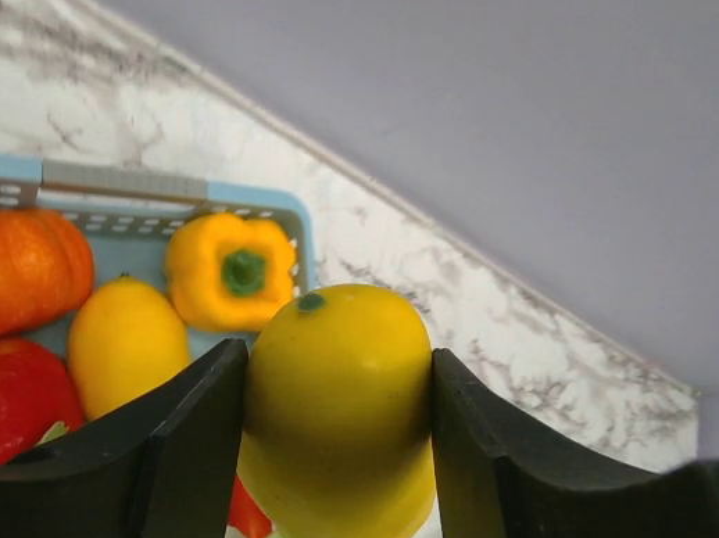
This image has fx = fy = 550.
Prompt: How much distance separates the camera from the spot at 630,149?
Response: 37.1 cm

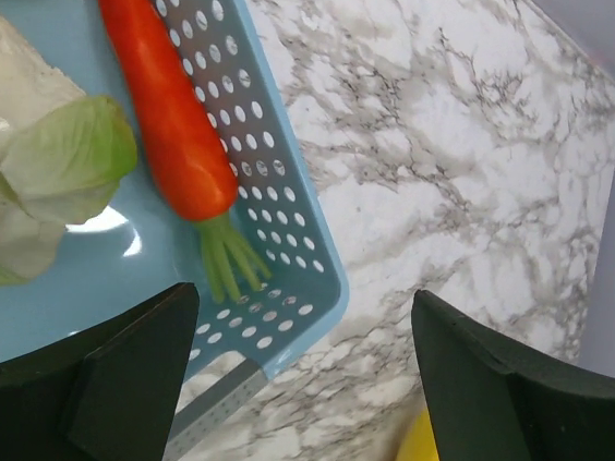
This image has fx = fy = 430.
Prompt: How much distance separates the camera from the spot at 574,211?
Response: 58.4 cm

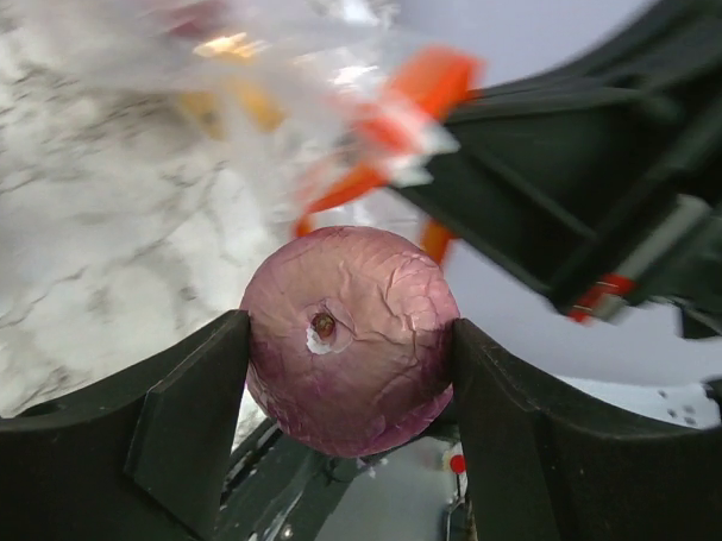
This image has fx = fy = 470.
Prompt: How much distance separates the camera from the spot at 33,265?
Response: 20.9 cm

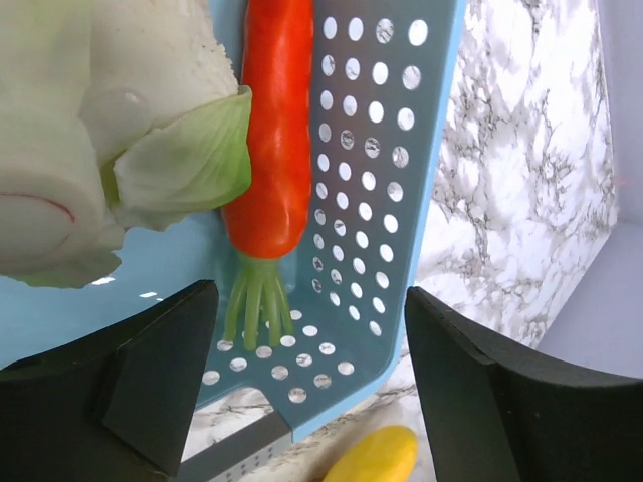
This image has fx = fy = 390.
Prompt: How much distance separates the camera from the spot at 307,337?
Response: 21.5 cm

